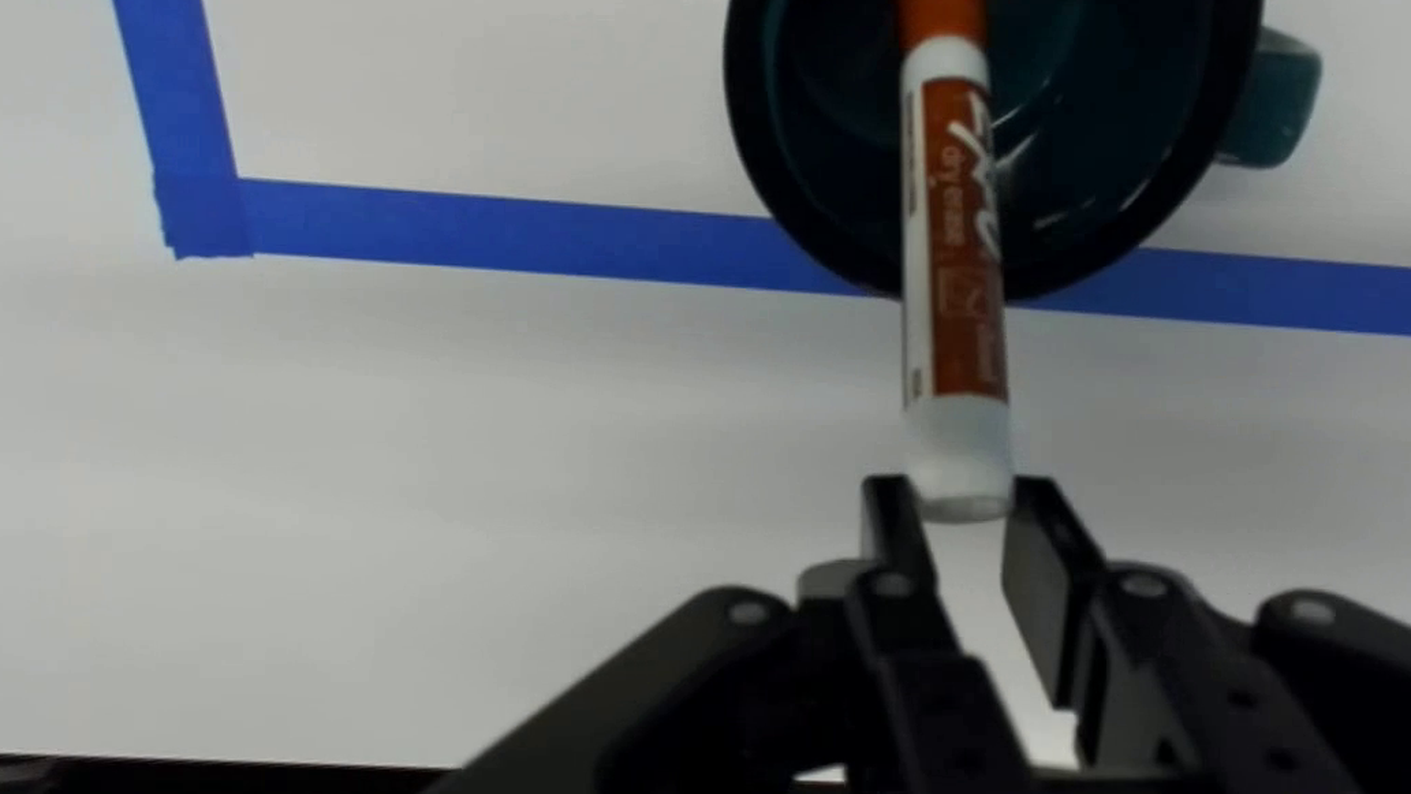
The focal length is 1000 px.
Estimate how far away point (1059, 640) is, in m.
0.139
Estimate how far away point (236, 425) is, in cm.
34.0
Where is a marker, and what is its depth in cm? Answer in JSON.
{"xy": [952, 275], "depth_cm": 18.4}
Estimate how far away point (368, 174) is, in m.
0.294
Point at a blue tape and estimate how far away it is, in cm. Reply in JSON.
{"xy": [212, 182], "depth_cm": 29.4}
